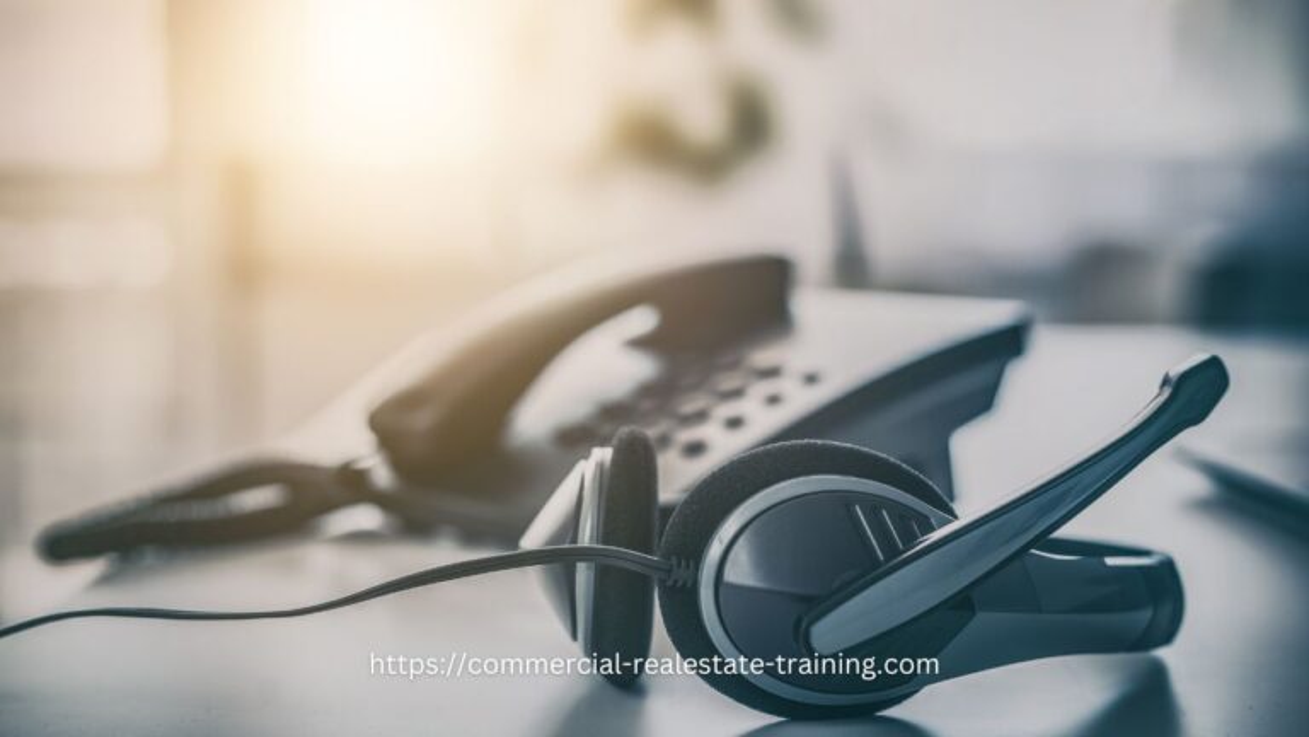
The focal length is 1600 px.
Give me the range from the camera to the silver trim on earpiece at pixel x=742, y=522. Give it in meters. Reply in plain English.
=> The silver trim on earpiece at pixel x=742, y=522 appears at a camera distance of 0.36 m.
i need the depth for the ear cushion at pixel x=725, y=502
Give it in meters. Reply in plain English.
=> The camera sees the ear cushion at pixel x=725, y=502 at a depth of 0.36 m.
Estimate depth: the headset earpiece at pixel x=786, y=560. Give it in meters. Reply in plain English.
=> The camera is separated from the headset earpiece at pixel x=786, y=560 by 0.36 m.
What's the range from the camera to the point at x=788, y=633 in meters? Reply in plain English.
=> The distance between the camera and the point at x=788, y=633 comes out to 0.36 m.
